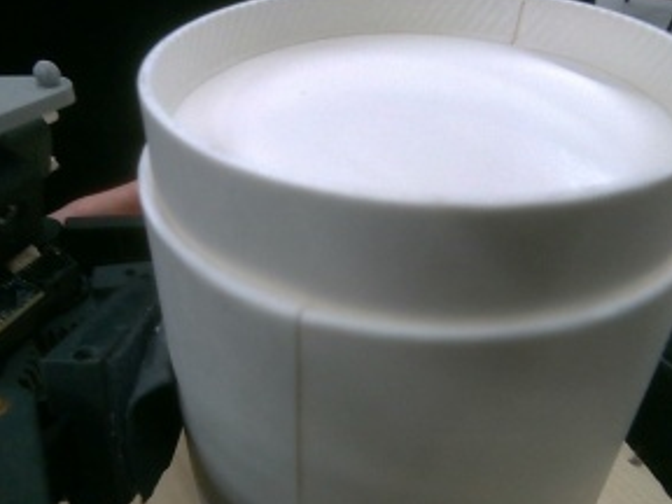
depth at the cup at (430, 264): 44 millimetres
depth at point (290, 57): 84 millimetres
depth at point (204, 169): 47 millimetres
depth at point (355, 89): 79 millimetres
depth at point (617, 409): 61 millimetres
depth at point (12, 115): 121 millimetres
